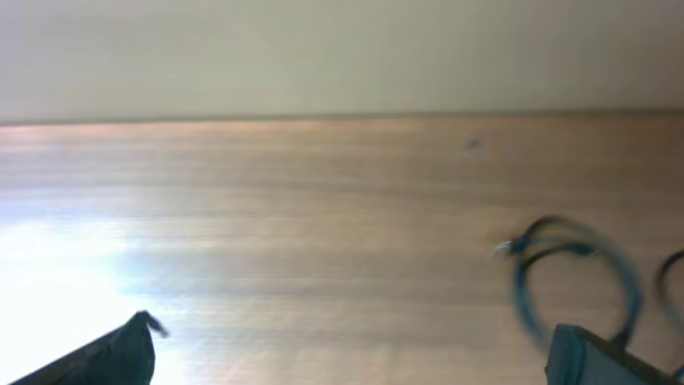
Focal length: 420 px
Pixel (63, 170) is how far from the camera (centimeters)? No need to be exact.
53 centimeters from the camera.
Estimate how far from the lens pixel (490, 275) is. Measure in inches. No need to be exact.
18 inches or so.
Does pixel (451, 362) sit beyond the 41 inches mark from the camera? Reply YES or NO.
NO
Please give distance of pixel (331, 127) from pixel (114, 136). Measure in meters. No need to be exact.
Best guess: 0.28 meters.
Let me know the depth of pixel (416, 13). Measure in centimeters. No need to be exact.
The depth is 40 centimeters.
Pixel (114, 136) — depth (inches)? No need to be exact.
Pixel (114, 136) sits about 22 inches away.
